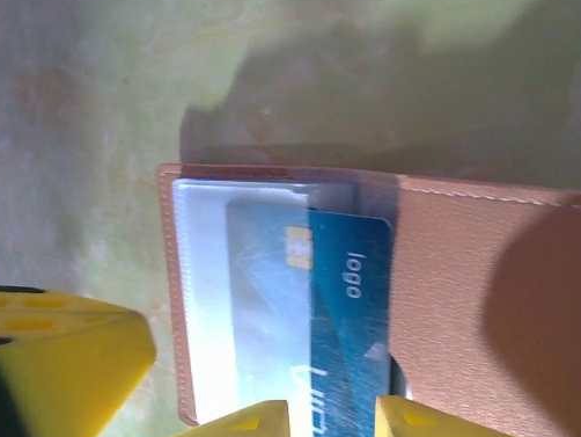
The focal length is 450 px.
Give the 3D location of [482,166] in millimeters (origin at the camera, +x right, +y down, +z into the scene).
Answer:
(43, -12, 99)

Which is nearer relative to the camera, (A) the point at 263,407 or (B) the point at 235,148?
(A) the point at 263,407

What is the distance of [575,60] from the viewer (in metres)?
0.085

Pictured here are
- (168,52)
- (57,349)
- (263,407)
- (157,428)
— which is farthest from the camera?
(157,428)

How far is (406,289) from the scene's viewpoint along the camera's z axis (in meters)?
0.102

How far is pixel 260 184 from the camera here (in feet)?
0.408

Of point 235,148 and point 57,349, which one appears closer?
point 57,349

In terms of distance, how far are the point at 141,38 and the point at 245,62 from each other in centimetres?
5.3

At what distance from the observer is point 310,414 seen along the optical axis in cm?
12.3

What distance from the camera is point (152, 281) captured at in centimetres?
19.3

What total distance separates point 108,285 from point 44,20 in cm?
12.2

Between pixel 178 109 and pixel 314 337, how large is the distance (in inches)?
3.74

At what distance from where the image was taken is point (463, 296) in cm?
9.8

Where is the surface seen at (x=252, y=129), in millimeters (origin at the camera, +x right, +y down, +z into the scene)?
(-11, -27, 142)

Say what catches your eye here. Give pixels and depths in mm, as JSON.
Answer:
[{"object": "cards", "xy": [350, 347], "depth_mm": 111}]

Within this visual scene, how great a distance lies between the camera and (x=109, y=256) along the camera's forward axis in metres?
0.212

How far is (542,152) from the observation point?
0.299 feet

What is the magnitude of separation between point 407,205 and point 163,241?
4.28 inches
